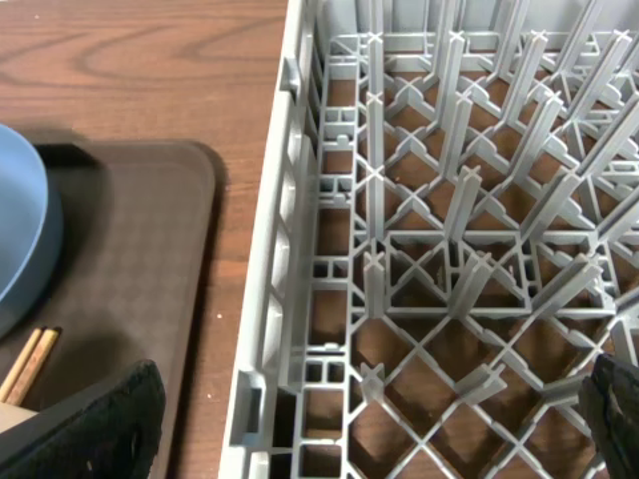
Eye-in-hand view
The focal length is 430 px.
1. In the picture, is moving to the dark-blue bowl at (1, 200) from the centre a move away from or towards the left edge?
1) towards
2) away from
1
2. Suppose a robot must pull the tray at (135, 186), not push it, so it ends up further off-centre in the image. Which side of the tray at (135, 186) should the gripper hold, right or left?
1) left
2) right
1
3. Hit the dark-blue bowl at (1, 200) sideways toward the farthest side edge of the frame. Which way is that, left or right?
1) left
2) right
2
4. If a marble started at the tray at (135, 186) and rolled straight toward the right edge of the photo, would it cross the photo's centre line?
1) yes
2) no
1
